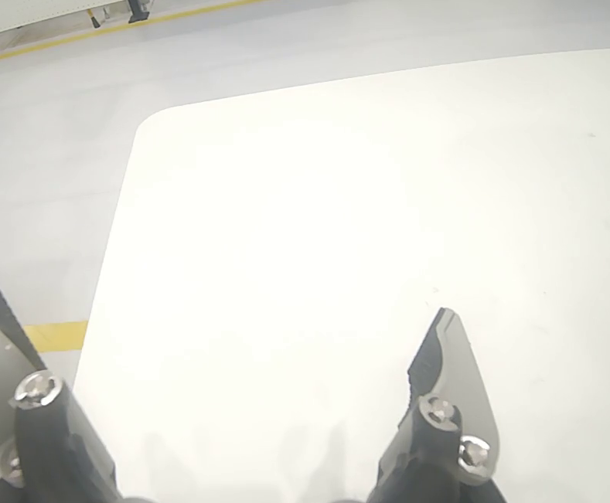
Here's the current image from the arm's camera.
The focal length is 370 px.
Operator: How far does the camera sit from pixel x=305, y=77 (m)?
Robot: 1.999 m.
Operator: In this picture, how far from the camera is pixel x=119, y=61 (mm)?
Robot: 2395 mm.
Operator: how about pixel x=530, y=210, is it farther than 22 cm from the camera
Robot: Yes.
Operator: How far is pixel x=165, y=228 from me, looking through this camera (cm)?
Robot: 37.8 cm.
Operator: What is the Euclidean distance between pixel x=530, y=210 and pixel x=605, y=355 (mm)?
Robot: 145 mm.
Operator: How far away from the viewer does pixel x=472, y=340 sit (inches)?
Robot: 11.4 in.
